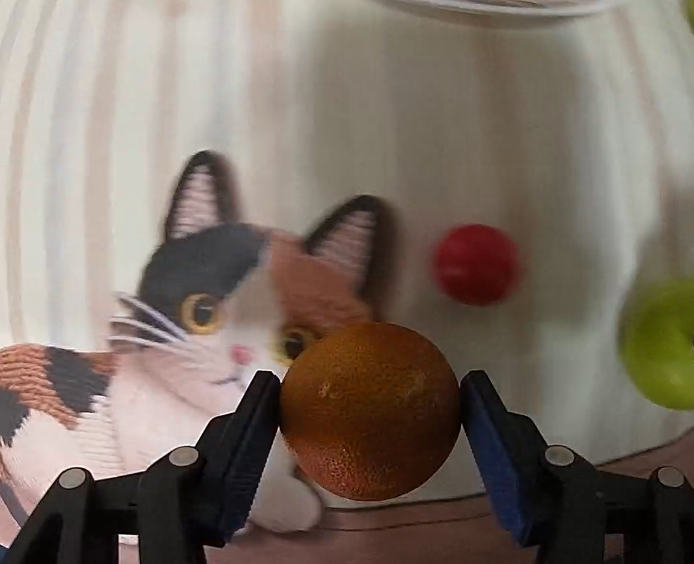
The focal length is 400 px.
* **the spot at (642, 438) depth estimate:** 142 mm
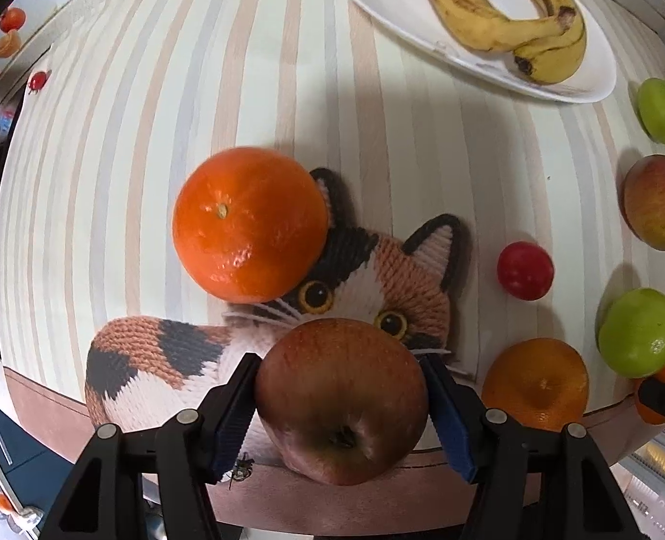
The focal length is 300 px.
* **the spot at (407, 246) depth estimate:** 138 mm
